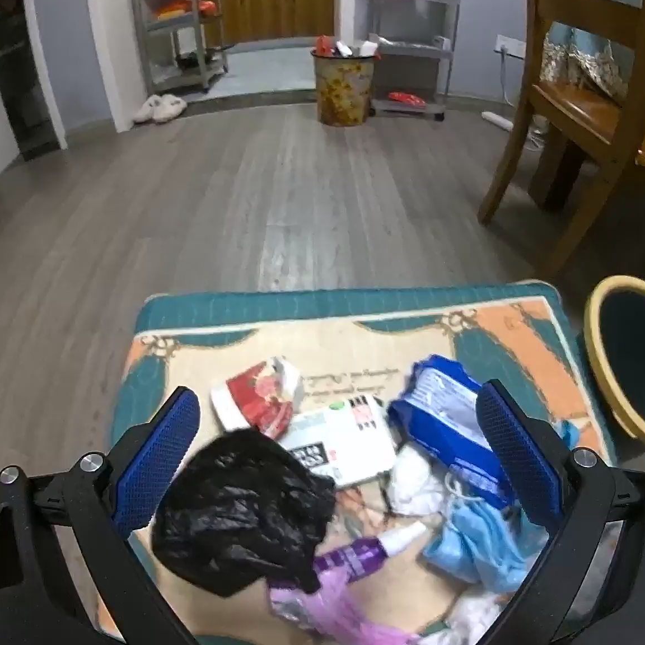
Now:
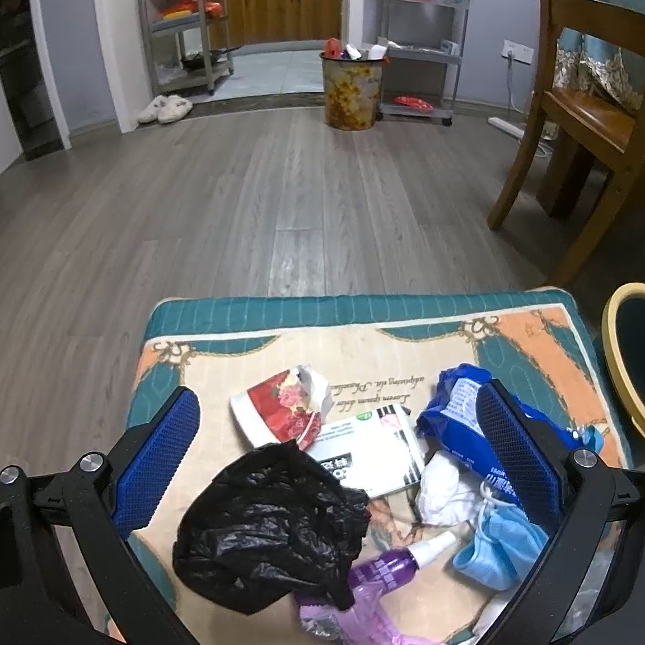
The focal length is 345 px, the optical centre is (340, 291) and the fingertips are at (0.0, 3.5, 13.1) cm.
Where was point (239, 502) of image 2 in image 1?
[211, 484]
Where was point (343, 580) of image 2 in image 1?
[308, 563]
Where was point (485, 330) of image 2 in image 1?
[463, 323]
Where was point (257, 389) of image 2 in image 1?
[236, 380]
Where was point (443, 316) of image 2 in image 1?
[420, 309]
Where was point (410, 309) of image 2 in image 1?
[387, 303]
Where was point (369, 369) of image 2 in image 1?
[344, 361]
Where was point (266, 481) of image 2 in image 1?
[234, 464]
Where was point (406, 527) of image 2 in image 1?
[378, 516]
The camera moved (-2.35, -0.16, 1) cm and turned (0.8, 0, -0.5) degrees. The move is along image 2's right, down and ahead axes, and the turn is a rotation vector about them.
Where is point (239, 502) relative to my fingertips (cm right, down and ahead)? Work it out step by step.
Match in image 1: (211, 484)
Lens distortion: too large to triangulate
Depth ≈ 17.5 cm
Right of the camera ≈ -6.1 cm
Down from the camera ≈ 12.9 cm
From the fingertips = (right, down, depth) − fingertips = (-6.1, 12.9, 17.5) − (0.0, 3.5, 13.1) = (-6.1, 9.4, 4.4) cm
Is that point where the fingertips would close? no
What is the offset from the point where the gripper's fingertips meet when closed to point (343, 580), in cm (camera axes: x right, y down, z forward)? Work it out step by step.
Match in image 1: (308, 563)
Lens distortion: too large to triangulate
Depth ≈ 15.6 cm
Right of the camera ≈ 0.2 cm
Down from the camera ≈ 17.7 cm
From the fingertips = (right, down, depth) − fingertips = (0.2, 17.7, 15.6) − (0.0, 3.5, 13.1) = (0.2, 14.2, 2.5) cm
Is that point where the fingertips would close? no
